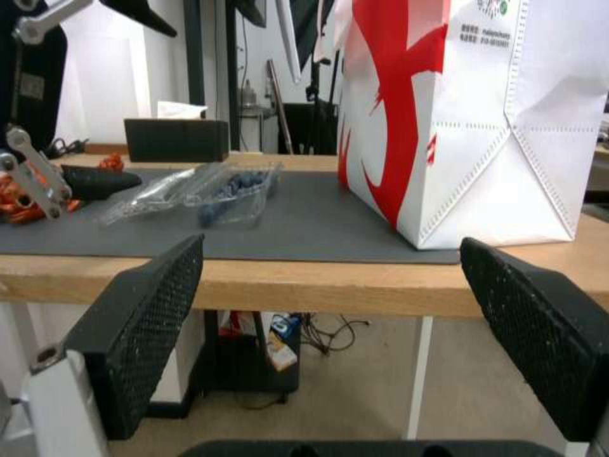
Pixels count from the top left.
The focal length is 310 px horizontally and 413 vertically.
- distance from pixel 30,320 to pixel 528,305 in meters?
- About 1.359 m.
- Between pixel 528,305 and pixel 290,231, how much farther out is the latter in meters?
- About 0.275 m.
- How much further from the lens than pixel 143,216 is pixel 446,327 in meters?
- Just about 1.268 m.
- Compute the depth of pixel 30,320 in camera coordinates. Use meters.
- Its depth is about 1.012 m.
- For this image, determine the depth of pixel 119,111. Use meters.
- Pixel 119,111 sits about 0.866 m away.
- Estimate how far from the lens pixel 366,110 is. Use meters.
- 0.386 m, roughly.
- If you stretched a string from pixel 290,231 straight to pixel 143,216, how long would it be in meters?
- Best guess: 0.191 m.
- For the log: distance between pixel 119,111 and pixel 446,327 in meters?
- Somewhere around 1.652 m.
